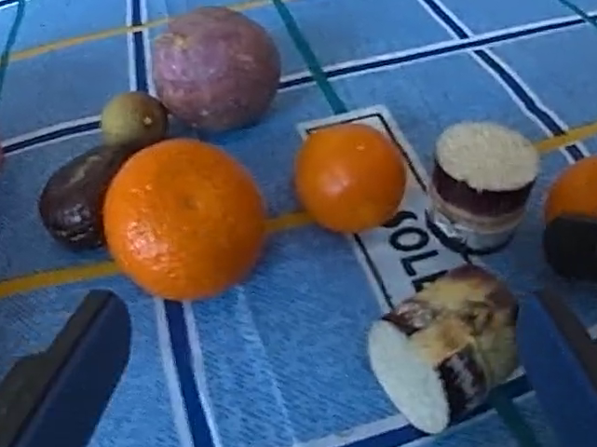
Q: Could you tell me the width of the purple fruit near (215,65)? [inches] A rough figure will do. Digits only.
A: 2
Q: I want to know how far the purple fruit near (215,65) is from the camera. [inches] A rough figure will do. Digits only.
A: 8
